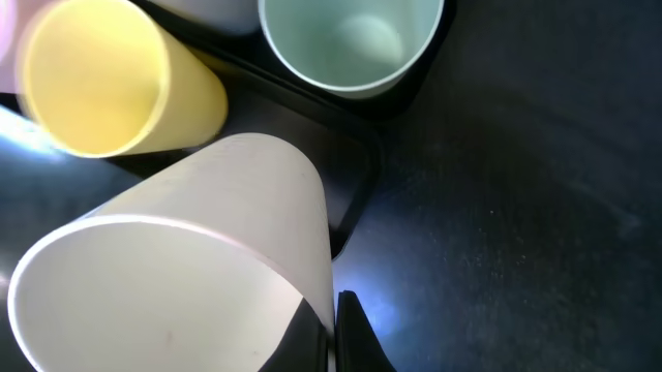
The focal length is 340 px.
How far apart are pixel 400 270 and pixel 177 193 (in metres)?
0.174

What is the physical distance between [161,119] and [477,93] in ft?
0.575

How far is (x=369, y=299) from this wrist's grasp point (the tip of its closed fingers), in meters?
0.136

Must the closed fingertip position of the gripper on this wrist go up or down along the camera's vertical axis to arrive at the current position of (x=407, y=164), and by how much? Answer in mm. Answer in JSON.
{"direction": "up", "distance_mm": 50}

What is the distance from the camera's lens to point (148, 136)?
0.499 ft

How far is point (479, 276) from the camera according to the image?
214 millimetres

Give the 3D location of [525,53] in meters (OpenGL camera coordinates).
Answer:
(0.116, 0.081, -0.199)

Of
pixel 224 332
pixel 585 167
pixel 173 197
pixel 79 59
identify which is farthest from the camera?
pixel 585 167

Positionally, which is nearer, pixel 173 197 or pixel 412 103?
pixel 173 197

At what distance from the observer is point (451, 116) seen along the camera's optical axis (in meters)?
0.207

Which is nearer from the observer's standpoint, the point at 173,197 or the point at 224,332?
the point at 173,197

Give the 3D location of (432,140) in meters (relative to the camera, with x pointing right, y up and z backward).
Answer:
(0.064, 0.031, -0.210)

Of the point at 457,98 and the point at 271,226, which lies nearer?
the point at 271,226

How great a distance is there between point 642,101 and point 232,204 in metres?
0.240

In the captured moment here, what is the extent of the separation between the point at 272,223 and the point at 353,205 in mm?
145

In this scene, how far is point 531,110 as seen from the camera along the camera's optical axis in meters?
0.202

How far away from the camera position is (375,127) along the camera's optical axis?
0.214 meters

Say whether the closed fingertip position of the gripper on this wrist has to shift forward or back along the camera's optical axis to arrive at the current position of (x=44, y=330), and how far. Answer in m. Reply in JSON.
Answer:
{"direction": "back", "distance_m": 0.018}

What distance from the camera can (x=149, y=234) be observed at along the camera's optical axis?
106mm

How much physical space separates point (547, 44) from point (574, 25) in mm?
17

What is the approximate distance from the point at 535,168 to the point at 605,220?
52 millimetres

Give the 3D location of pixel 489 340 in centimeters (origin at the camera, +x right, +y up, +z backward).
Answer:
(10.4, -9.8, -21.7)

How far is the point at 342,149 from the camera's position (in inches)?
8.63

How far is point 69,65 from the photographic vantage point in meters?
0.160

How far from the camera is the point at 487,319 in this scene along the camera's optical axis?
0.216 meters

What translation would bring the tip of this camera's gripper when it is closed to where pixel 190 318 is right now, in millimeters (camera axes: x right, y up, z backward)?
(-45, -7, -11)

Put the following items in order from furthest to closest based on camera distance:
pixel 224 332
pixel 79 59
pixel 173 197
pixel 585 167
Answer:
1. pixel 585 167
2. pixel 79 59
3. pixel 224 332
4. pixel 173 197
